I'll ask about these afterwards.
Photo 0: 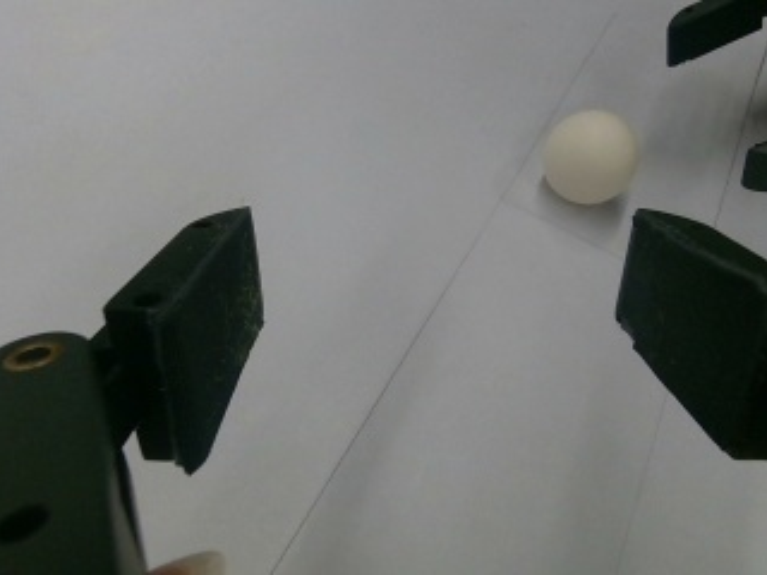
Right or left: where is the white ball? right
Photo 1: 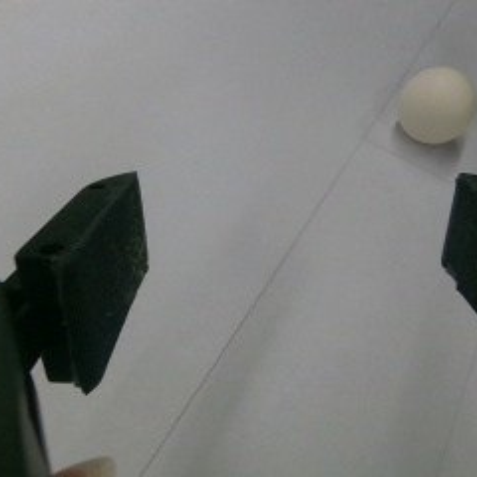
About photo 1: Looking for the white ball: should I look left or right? right
